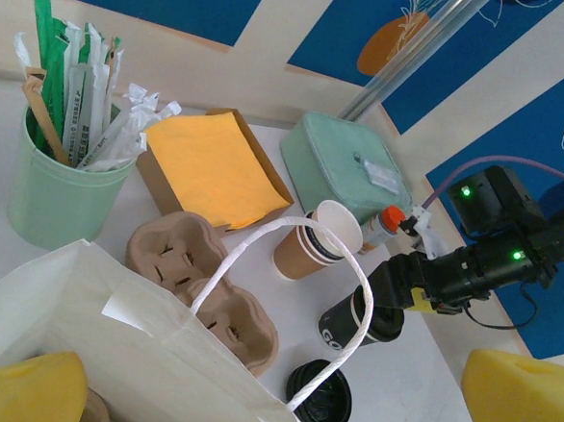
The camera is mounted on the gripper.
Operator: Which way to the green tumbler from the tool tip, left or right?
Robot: left
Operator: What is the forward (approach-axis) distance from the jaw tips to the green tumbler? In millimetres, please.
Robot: 263
